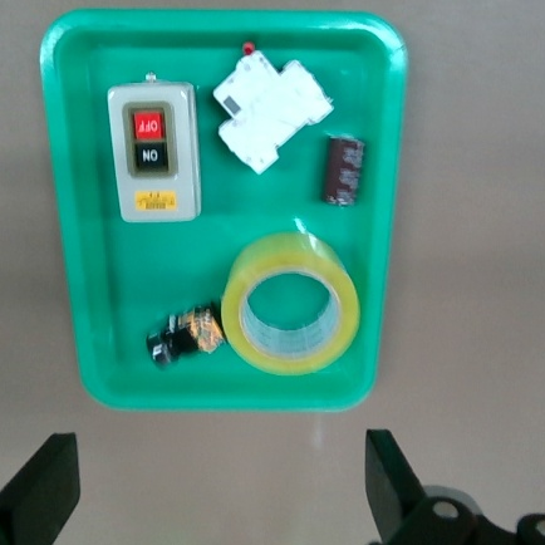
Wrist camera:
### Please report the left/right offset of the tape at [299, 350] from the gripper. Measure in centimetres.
Just about 4.8 cm right.

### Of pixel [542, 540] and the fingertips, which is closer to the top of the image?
The fingertips are nearer the top of the image than pixel [542, 540].

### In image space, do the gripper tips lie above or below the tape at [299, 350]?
The gripper tips appear below the tape at [299, 350] in the picture.

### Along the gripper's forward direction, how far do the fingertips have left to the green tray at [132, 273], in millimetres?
Around 270 mm to go.

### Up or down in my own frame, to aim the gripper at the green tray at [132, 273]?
Move the gripper up.

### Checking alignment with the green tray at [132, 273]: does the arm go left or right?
Left!

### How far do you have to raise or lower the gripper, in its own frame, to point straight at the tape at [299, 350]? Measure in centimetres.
It's 4.0 cm down in the gripper's frame.

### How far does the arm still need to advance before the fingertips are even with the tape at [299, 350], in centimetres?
That'd be 24.8 cm.

